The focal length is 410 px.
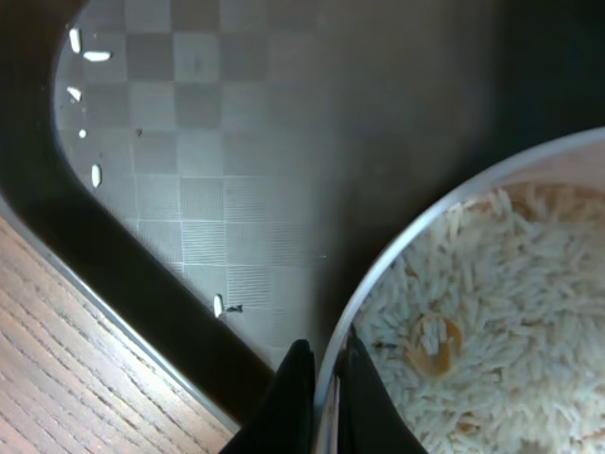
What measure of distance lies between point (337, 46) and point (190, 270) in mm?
73

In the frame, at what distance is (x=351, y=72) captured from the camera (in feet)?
0.341

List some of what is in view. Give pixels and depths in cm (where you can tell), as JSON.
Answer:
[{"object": "food crumbs", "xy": [96, 175], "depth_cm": 11.6}, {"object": "white bowl", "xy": [406, 246]}]

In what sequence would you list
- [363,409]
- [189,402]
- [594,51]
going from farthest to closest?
1. [189,402]
2. [594,51]
3. [363,409]

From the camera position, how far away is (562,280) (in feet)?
0.318

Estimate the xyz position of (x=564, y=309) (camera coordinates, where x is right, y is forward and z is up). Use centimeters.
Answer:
(6.5, 9.8, -2.0)

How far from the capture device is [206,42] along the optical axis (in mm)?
106

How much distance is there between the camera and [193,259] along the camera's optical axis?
0.118 m

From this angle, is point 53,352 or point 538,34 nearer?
point 538,34

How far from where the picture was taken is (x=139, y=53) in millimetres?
108

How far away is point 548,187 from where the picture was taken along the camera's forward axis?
0.309 feet

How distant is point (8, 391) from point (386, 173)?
14.0 centimetres

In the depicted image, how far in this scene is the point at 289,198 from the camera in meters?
0.112

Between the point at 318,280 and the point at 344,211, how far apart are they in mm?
21

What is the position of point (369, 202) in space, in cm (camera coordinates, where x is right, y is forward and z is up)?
(1.8, 11.0, 0.7)

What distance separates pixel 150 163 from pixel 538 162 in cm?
9.7

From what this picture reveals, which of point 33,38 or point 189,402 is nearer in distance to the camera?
point 33,38

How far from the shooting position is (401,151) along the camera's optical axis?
10.7 cm
